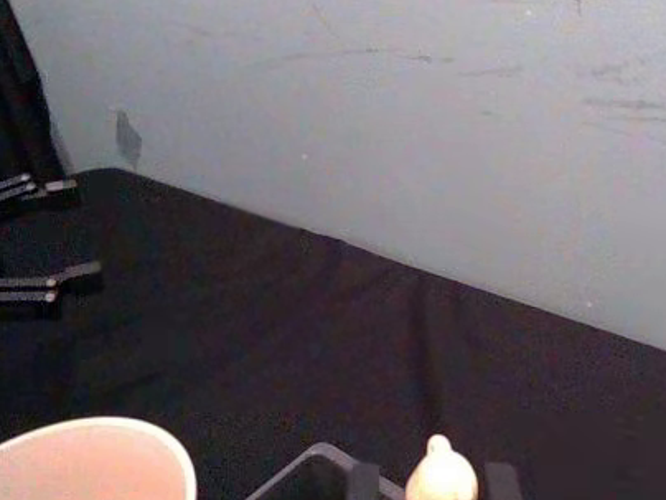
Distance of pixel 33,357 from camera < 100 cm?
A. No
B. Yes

B

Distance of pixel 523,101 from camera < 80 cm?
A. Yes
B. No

A

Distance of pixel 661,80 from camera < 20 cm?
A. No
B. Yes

A

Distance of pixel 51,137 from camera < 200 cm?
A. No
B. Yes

B

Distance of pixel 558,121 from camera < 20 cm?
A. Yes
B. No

B

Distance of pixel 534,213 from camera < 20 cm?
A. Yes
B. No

B

